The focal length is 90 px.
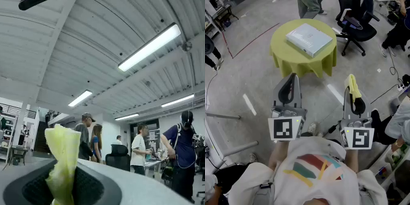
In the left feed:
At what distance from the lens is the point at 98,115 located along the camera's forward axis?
198.07 inches

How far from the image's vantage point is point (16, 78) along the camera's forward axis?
6.835ft

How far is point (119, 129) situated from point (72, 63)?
453.8 centimetres

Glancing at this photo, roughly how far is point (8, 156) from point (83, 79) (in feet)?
12.07

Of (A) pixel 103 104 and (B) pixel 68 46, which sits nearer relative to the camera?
(B) pixel 68 46

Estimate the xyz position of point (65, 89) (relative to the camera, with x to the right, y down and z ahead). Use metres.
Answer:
(-1.213, -0.471, 2.955)

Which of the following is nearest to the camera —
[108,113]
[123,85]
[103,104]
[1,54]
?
[1,54]

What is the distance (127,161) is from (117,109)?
339.2 cm

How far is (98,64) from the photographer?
85.62 inches

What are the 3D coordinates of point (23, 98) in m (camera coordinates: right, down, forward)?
(-3.357, -0.244, 3.062)

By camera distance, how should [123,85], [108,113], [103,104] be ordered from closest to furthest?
1. [123,85]
2. [103,104]
3. [108,113]

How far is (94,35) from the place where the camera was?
1556mm

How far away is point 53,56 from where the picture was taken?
176.1 centimetres

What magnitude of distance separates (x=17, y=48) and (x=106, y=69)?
2.11 metres

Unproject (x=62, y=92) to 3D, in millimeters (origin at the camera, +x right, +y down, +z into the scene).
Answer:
(-1419, -375, 3148)

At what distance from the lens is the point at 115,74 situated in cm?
254.1

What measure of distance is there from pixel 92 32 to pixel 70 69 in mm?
1063

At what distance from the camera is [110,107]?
4.46 m

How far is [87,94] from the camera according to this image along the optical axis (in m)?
2.58

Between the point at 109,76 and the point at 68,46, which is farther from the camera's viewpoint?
the point at 109,76

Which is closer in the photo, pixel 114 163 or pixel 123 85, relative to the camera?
pixel 114 163

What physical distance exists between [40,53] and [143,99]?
3775mm

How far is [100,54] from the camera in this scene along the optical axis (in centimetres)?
193.8
